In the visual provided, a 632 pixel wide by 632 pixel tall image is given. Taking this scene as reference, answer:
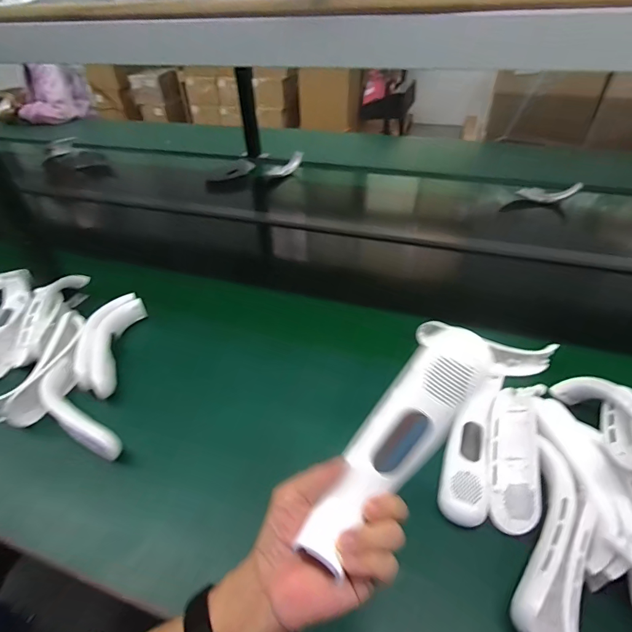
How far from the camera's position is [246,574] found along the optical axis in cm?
27.9

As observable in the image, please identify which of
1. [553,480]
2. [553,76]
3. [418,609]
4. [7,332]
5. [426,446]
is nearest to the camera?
[426,446]

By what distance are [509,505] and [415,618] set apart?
0.157 meters

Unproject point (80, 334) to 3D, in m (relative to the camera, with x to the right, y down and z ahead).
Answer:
(-0.378, 0.029, 0.605)

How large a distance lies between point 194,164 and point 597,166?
1.739m

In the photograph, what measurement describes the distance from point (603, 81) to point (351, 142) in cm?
103.2

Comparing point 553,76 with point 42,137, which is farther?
point 42,137

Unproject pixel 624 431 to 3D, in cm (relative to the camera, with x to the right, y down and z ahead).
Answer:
(36.0, 13.5, 43.8)

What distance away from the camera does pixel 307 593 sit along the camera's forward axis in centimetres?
26.7

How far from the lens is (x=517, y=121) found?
155.9 centimetres

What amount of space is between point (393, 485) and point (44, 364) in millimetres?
536

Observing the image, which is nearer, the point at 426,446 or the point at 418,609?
the point at 426,446

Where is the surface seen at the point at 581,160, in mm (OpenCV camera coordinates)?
(1129, -659, 1598)

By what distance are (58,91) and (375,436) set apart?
2.443 meters

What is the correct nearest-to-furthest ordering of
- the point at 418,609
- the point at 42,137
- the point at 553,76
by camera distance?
the point at 418,609 → the point at 553,76 → the point at 42,137

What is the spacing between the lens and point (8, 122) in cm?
189.3

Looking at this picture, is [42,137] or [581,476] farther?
[42,137]

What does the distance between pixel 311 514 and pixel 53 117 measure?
2.368 m

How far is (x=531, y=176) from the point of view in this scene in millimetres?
1693

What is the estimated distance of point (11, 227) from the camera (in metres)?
0.891

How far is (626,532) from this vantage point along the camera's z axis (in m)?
0.365

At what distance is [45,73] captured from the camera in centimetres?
188.4

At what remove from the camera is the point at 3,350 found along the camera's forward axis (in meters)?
0.623
